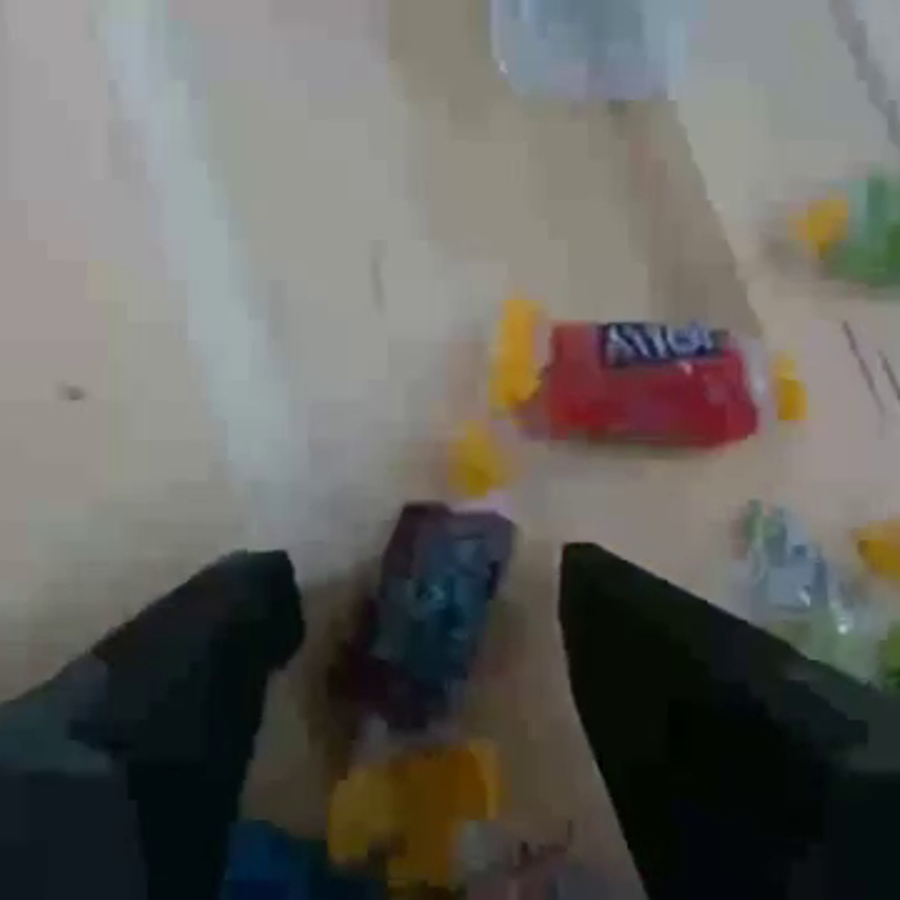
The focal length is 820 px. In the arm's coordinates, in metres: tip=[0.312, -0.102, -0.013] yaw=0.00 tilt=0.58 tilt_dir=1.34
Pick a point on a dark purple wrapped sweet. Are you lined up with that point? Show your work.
Dark purple wrapped sweet: at (426, 593)
Going straight down, the gripper lands at: (430, 592)
Gap right in the image: about -0.002 m
Gap up in the image: about 0.000 m
Image right, in the arm's axes = (cos(yaw), sin(yaw)) = (cos(0.00), sin(0.00)) = (1.000, 0.000)
Image up, in the arm's axes = (-sin(yaw), cos(yaw)) = (0.000, 1.000)
Move = gap right * image right + gap up * image up = -0.002 * (1.000, 0.000) + 0.000 * (0.000, 1.000) = (-0.002, 0.000) m
Goal = tip + move = (0.312, -0.102) + (-0.002, 0.000) = (0.310, -0.102) m
Length of the move = sqrt((-0.002)^2 + 0.000^2) = 0.002 m
Lined up (within 0.02 m)? 0.002 < 0.02, so yes
